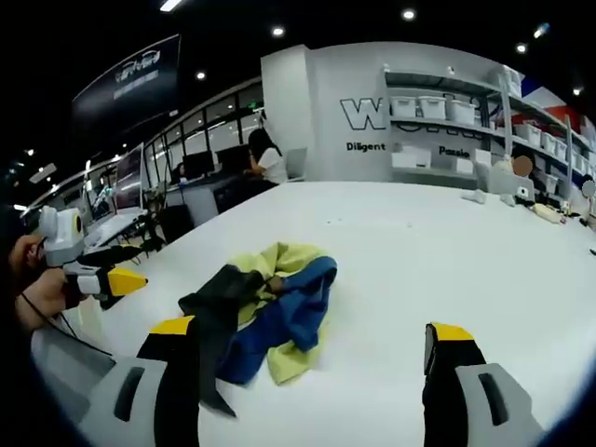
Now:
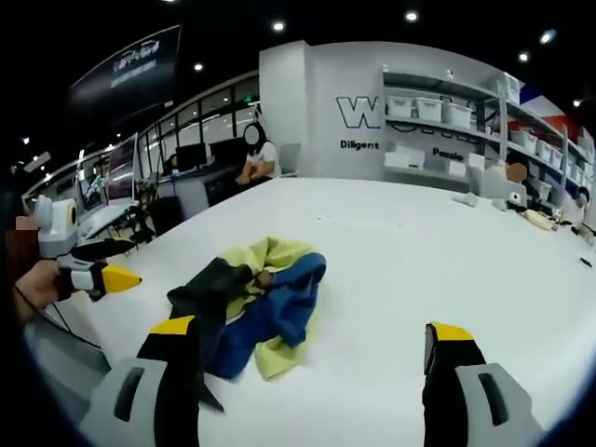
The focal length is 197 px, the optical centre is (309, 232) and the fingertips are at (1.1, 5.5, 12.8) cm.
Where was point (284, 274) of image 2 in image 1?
[295, 278]
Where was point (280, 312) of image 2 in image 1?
[292, 316]
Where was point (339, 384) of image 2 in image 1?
[351, 387]
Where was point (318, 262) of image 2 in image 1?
[328, 265]
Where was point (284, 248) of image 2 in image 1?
[294, 252]
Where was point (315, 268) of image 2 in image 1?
[326, 272]
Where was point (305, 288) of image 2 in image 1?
[317, 291]
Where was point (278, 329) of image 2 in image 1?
[290, 333]
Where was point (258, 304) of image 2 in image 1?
[269, 310]
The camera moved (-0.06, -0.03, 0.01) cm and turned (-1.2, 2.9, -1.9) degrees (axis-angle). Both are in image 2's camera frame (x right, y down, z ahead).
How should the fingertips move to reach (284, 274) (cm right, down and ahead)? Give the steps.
Same point in image 1: (295, 278)
Lens distortion: small
Corrected for the turn = (295, 278) rotated by (1.2, -2.9, 1.9) degrees = (284, 273)
Parallax in y = 273 − 274 = -1 px, too small to triangulate
Estimated depth ≈ 24.5 cm
Right of the camera = (x − centre x) × depth ÷ focal length = (284 − 309) × 24.5 ÷ 197 = -3.1 cm
Down from the camera = (y − centre y) × depth ÷ focal length = (274 − 232) × 24.5 ÷ 197 = 5.2 cm
Offset = (right, down, depth) − fingertips = (-3.1, 5.2, 24.5) − (1.1, 5.5, 12.8) = (-4.2, -0.3, 11.7) cm
Is that point where the fingertips would close? no
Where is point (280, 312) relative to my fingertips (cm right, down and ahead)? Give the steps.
Same point in image 1: (292, 316)
Lens distortion: small
Corrected for the turn = (292, 316) rotated by (1.2, -2.9, 1.9) degrees = (279, 311)
Parallax in x = 279 − 280 = -1 px, too small to triangulate
Estimated depth ≈ 20.1 cm
Right of the camera ≈ -3.1 cm
Down from the camera ≈ 8.7 cm
Offset = (right, down, depth) − fingertips = (-3.1, 8.7, 20.1) − (1.1, 5.5, 12.8) = (-4.2, 3.2, 7.3) cm
Is that point where the fingertips would close? no
